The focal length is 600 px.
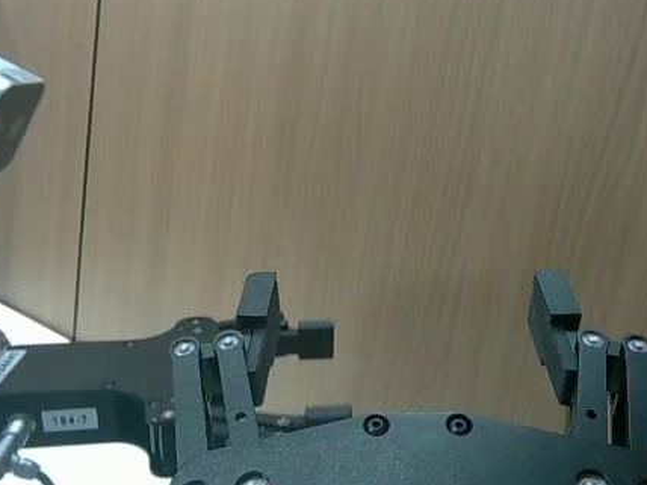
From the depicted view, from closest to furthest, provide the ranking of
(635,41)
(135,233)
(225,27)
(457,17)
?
(635,41) < (457,17) < (225,27) < (135,233)

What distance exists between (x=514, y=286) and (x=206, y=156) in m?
0.337

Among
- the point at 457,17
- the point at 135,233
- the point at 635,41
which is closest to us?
the point at 635,41

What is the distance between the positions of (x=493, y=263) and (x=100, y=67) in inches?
20.08

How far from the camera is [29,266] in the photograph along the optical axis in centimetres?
84.3

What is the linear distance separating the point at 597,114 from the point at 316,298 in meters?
0.274

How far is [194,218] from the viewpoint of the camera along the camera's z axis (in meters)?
0.625

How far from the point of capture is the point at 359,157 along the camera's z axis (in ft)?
1.646

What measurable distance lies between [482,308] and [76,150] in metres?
0.550

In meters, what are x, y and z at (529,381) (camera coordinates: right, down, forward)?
(0.152, 0.102, 0.433)

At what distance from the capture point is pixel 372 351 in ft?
1.648

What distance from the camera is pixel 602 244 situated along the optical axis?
39.4cm

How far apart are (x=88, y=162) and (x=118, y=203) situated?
79 millimetres

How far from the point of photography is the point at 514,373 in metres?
0.438

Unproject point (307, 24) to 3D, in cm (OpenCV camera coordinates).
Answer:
(-1.4, -19.5, 52.2)

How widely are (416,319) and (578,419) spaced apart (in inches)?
13.46

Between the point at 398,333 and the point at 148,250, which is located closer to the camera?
the point at 398,333

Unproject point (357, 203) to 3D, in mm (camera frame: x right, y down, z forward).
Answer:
(29, -34, 502)

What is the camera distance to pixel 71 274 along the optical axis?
30.99 inches

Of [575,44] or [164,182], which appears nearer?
[575,44]

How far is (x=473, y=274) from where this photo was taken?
44.6cm

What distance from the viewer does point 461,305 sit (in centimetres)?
45.4

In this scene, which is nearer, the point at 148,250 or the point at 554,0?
the point at 554,0
